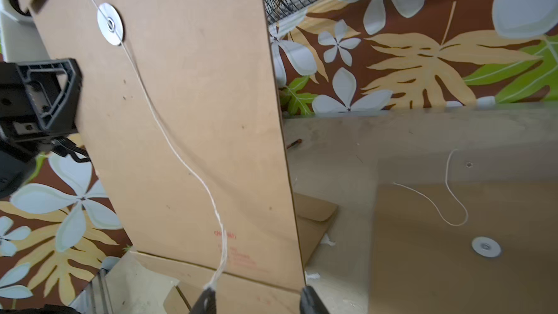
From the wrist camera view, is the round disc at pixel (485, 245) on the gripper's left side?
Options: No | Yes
No
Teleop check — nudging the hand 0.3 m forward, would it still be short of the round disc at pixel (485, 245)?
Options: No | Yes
No
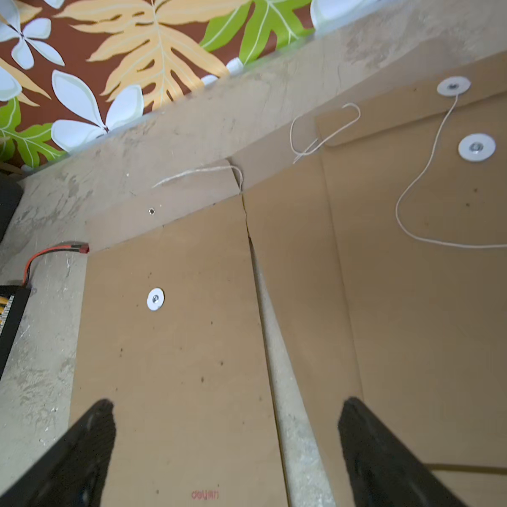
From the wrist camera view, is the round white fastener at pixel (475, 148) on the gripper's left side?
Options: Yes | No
No
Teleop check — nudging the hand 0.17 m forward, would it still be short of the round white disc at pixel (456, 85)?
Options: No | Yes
Yes
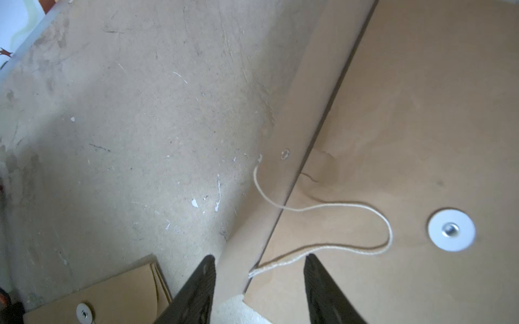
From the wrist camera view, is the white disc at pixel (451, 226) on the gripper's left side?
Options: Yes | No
No
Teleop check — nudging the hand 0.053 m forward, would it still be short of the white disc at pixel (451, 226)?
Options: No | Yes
No
